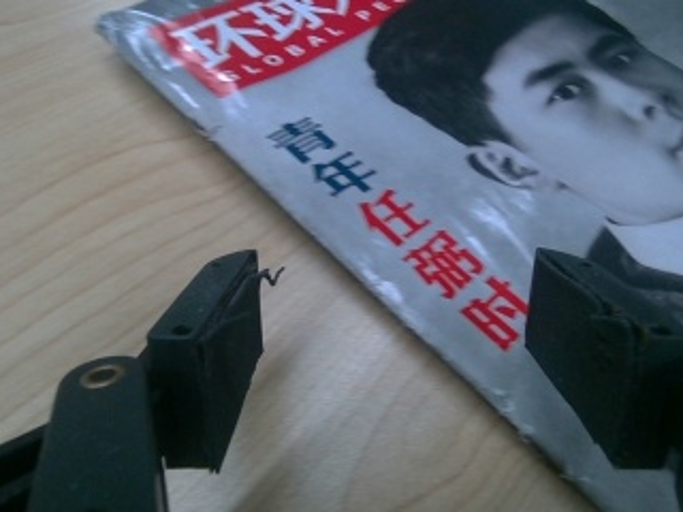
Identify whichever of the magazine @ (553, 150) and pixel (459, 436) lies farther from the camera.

the magazine @ (553, 150)

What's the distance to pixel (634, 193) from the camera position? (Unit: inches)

about 5.8 in

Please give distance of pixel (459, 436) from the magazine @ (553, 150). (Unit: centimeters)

about 9.9 cm

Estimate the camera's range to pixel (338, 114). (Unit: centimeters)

about 15.7 cm

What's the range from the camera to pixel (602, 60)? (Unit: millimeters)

about 173 mm

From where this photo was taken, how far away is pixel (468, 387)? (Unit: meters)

about 0.114 m

